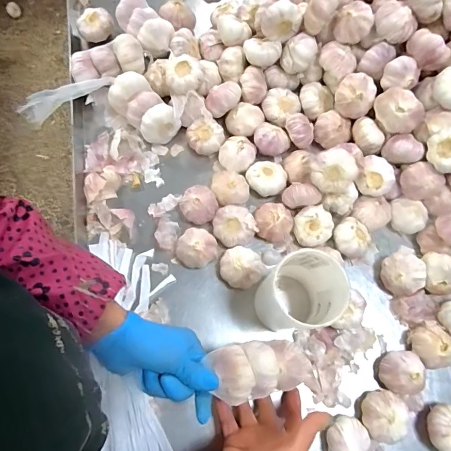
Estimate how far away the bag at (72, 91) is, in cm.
58.9
